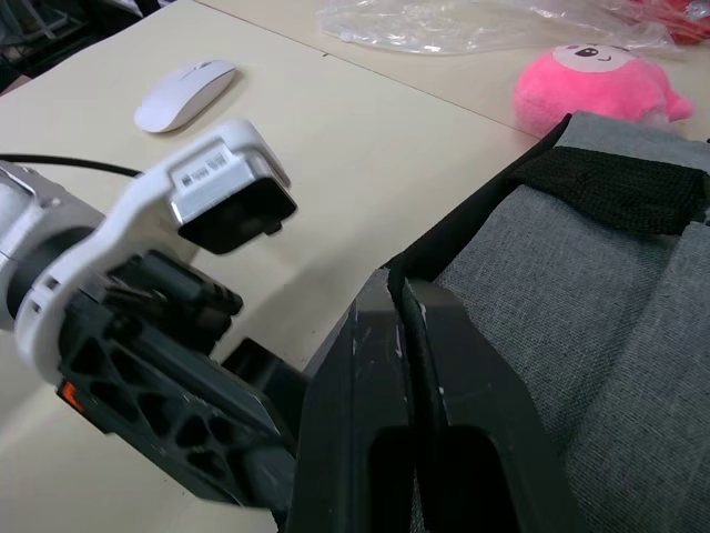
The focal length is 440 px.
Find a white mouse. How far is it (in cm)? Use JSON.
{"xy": [183, 93], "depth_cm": 40.3}
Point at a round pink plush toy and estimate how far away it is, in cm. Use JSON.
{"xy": [595, 78], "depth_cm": 25.4}
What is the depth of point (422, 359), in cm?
6.8
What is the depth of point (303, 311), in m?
0.255
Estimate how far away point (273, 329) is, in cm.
25.1
